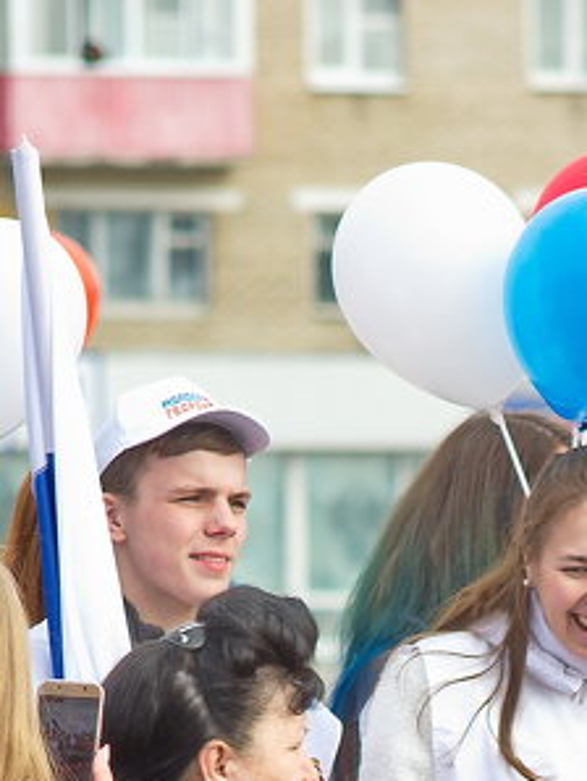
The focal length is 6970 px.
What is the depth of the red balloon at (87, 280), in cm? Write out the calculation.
Opposite edges: (57, 231), (91, 339)
Real span: about 21.6 cm
Span in the image = sqrt((91 - 57)^2 + (339 - 231)^2) = 113 px
Distance = focal length * real span / span in the image = 6970 * 21.6 / 113 = 1332.3 cm
